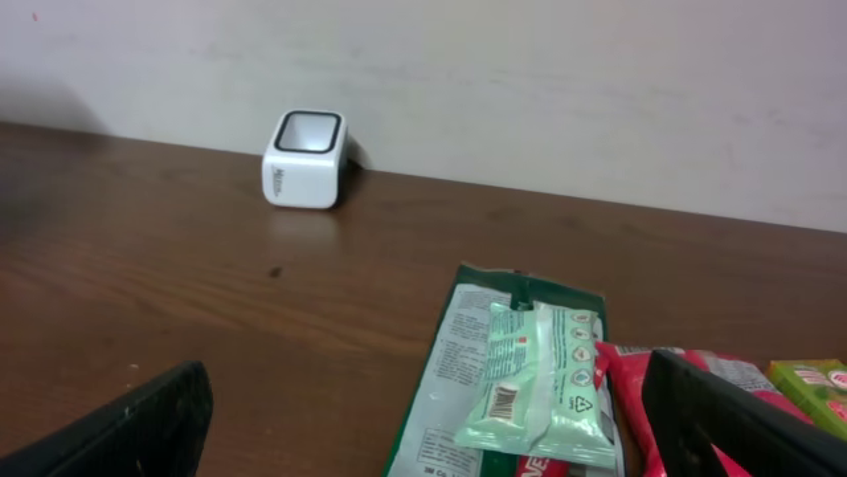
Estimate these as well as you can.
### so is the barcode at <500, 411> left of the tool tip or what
nope

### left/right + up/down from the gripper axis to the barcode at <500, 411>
48 mm right; 129 mm down

